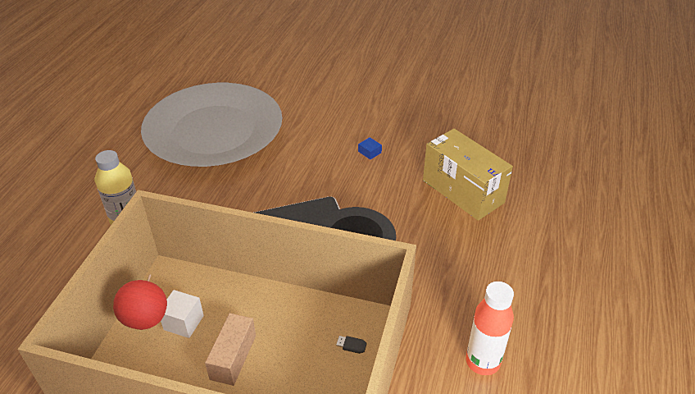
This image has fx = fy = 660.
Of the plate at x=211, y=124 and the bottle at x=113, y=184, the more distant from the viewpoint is the plate.
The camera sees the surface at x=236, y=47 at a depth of 138.4 cm.
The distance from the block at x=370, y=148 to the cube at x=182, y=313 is 43.8 cm.
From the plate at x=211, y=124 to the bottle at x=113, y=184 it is 28.1 cm.
